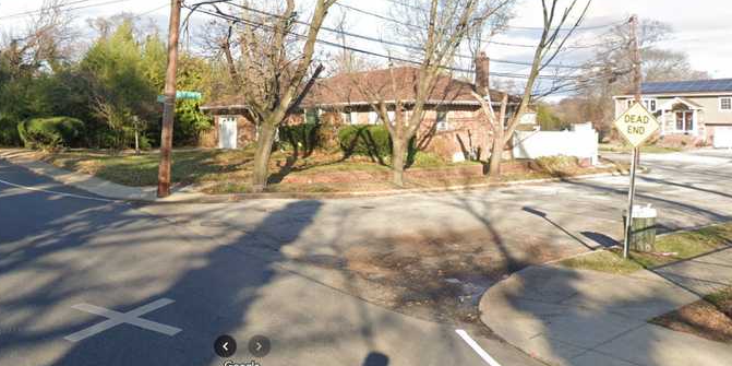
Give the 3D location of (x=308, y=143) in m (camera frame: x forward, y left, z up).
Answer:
(35.39, 3.03, 2.06)

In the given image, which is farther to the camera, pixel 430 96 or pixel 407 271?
pixel 430 96

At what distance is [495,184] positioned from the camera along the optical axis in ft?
90.6

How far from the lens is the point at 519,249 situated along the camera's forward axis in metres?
13.7

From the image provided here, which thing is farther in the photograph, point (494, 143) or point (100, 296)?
point (494, 143)

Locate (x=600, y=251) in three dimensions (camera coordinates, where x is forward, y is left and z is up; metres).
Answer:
(13.33, -4.61, -1.35)

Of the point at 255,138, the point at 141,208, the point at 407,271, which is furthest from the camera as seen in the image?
the point at 255,138

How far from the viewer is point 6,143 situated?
42.7 meters

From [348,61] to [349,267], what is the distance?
2136 centimetres

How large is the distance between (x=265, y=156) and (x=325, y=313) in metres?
13.6

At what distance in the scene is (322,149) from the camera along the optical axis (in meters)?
35.1

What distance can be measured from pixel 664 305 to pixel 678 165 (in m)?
32.6

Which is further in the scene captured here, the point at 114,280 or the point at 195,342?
the point at 114,280

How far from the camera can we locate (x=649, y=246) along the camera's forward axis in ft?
43.4

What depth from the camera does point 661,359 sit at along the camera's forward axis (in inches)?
282

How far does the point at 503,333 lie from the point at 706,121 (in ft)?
188

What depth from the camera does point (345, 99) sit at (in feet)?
113

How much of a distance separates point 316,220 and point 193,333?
363 inches

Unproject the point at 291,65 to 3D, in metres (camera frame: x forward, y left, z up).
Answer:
(23.94, 2.63, 4.17)

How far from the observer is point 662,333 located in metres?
8.11

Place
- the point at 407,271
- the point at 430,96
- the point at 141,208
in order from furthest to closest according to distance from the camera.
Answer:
the point at 430,96 → the point at 141,208 → the point at 407,271

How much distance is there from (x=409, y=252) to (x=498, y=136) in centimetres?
1717

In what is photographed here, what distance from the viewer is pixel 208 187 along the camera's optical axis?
22.2 m
